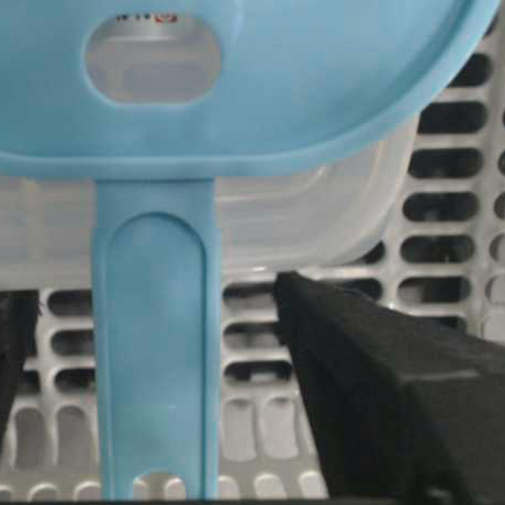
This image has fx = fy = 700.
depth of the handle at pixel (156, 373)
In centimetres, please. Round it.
Estimated at 14cm.
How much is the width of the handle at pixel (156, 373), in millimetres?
Around 25mm across.
